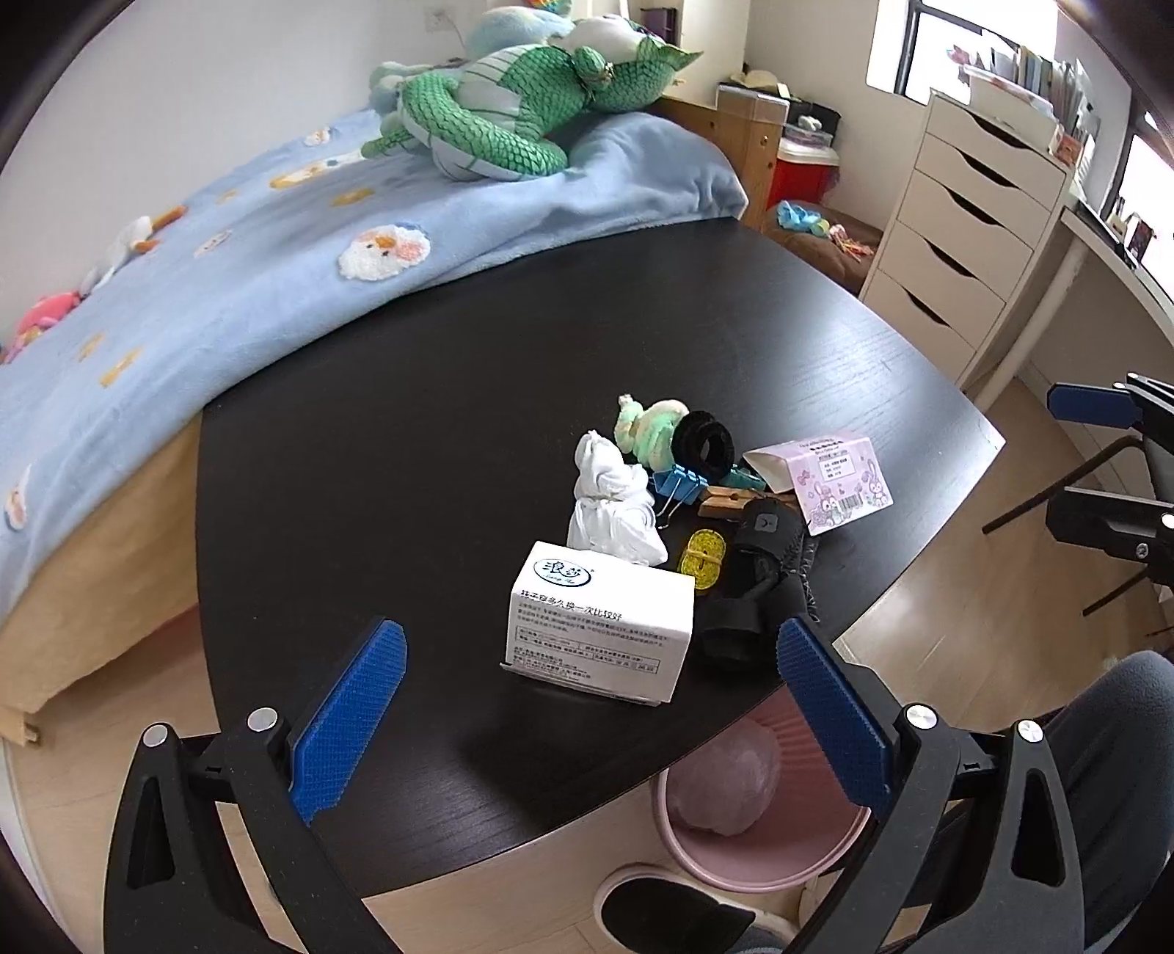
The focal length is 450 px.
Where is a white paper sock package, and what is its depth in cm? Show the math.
Pixel: (605, 624)
Edges: (510, 601), (688, 645)
Apparent span = √((688 - 510)² + (645 - 601)²) = 183 px
True span ≈ 6.4 cm
Distance from the camera = focal length · true span / apparent span = 450 · 6.4 / 183 = 15.7 cm
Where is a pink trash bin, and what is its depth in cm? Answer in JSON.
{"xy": [808, 826], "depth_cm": 32.8}
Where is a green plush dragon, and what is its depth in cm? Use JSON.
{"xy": [486, 120], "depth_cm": 32.8}
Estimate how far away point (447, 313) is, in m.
0.325
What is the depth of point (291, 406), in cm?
27.3
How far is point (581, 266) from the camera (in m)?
0.362
